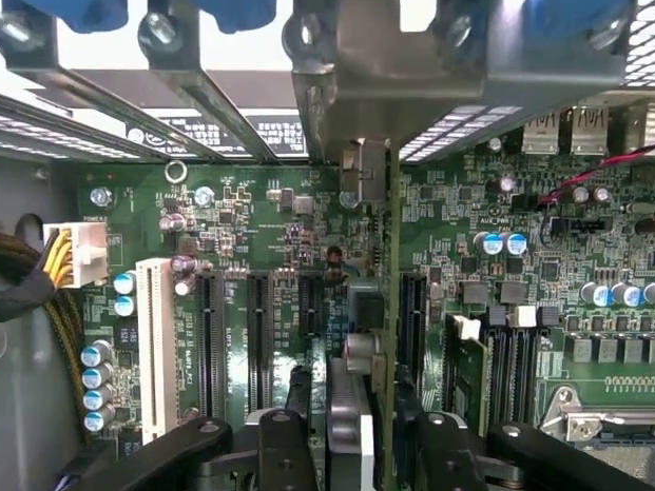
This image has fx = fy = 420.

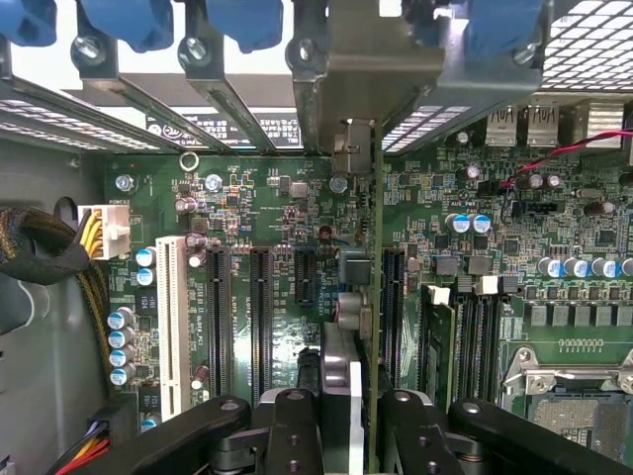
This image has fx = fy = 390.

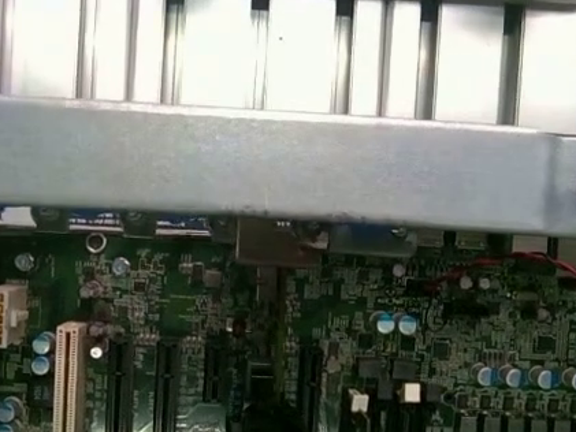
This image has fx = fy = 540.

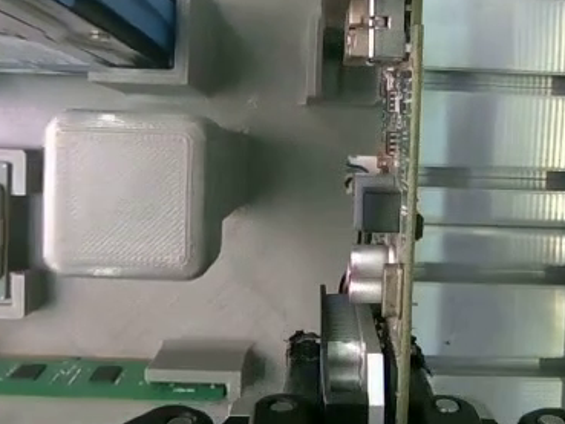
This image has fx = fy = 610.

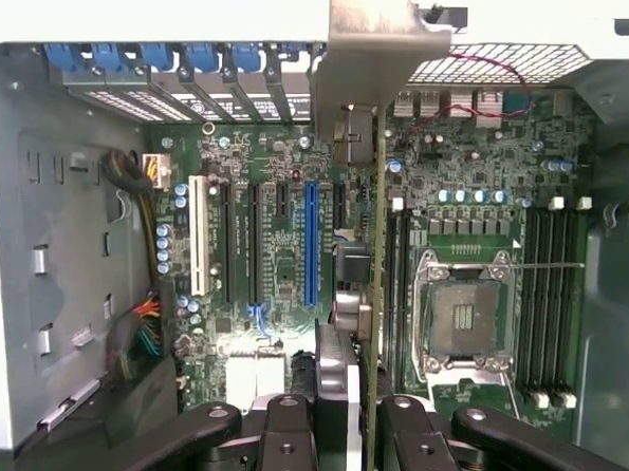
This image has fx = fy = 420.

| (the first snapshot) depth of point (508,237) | 6.4 inches |
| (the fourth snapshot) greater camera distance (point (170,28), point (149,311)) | point (149,311) |
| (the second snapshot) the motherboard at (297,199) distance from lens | 7.2 inches |
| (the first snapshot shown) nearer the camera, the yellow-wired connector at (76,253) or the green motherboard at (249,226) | the yellow-wired connector |
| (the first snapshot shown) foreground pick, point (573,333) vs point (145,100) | point (145,100) |
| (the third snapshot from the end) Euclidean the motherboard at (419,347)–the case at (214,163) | 7.1 inches |
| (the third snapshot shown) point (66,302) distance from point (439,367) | 6.5 inches |
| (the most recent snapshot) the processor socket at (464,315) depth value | 12.3 inches |
